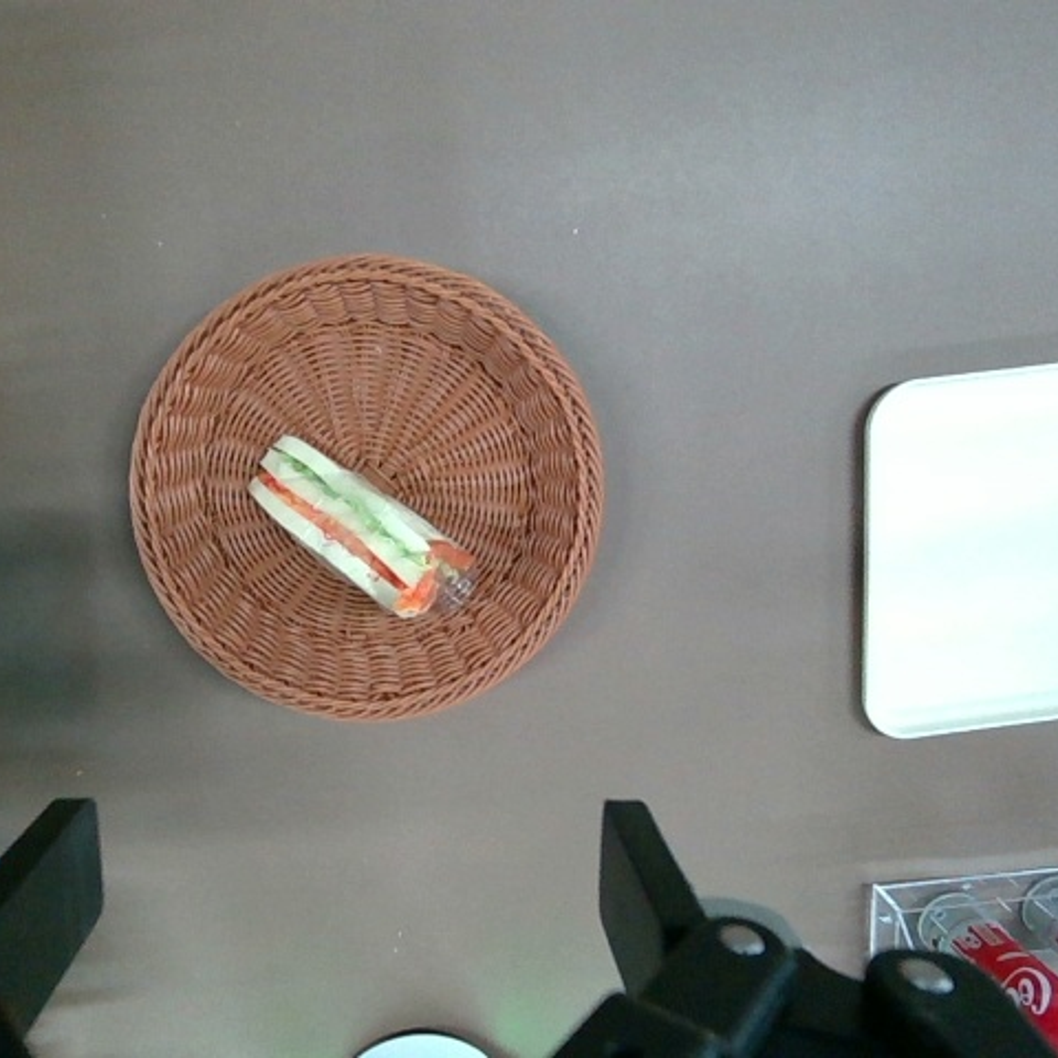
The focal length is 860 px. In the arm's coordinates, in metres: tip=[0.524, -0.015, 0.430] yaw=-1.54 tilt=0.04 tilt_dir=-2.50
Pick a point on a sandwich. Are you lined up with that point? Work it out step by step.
Sandwich: at (360, 525)
Going straight down, the gripper lands at: (381, 516)
Gap right in the image ≈ -0.012 m
Gap up in the image ≈ -0.006 m
Image right, in the arm's axes = (cos(yaw), sin(yaw)) = (cos(-1.54), sin(-1.54)) = (0.031, -1.000)
Image up, in the arm's axes = (-sin(yaw), cos(yaw)) = (1.000, 0.031)
Move = gap right · image right + gap up · image up = -0.012 · (0.031, -1.000) + (-0.006) · (1.000, 0.031) = (-0.006, 0.012) m
Goal = tip + move = (0.524, -0.015) + (-0.006, 0.012) = (0.518, -0.003) m
Length of the move = √((-0.006)² + 0.012²) = 0.013 m
Lined up (within 0.02 m)? 0.013 < 0.02, so yes
